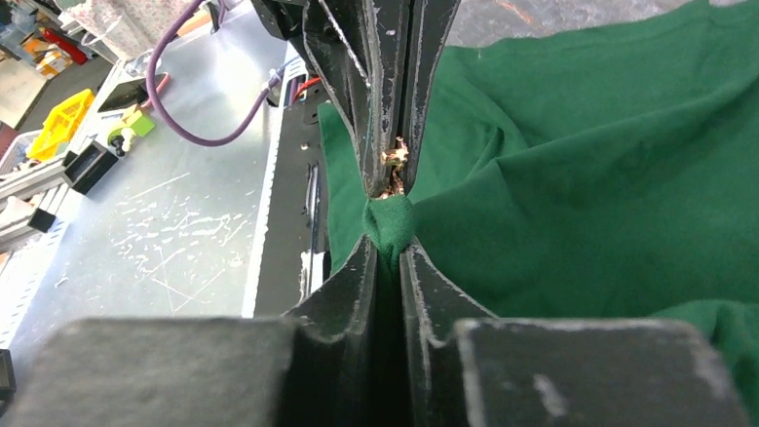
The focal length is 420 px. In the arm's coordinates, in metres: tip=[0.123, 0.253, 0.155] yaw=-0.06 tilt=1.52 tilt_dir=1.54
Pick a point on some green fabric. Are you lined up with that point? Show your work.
Green fabric: at (610, 193)
Where the gripper would land if lowered vertically: (483, 349)
Gap right in the picture ≈ 0.097 m
Gap up in the picture ≈ 0.089 m
Picture right, in the arm's axes = (cos(yaw), sin(yaw)) = (cos(-0.06), sin(-0.06)) = (0.998, -0.060)
Picture up, in the arm's axes = (-sin(yaw), cos(yaw)) = (0.060, 0.998)
Move = gap right × picture right + gap up × picture up = 0.097 × (0.998, -0.060) + 0.089 × (0.060, 0.998) = (0.102, 0.083) m
Goal = tip + move = (0.123, 0.253) + (0.102, 0.083) = (0.225, 0.336) m
Length of the move = √(0.102² + 0.083²) = 0.132 m
Lined up (within 0.02 m)? 0.132 ≥ 0.02, so no
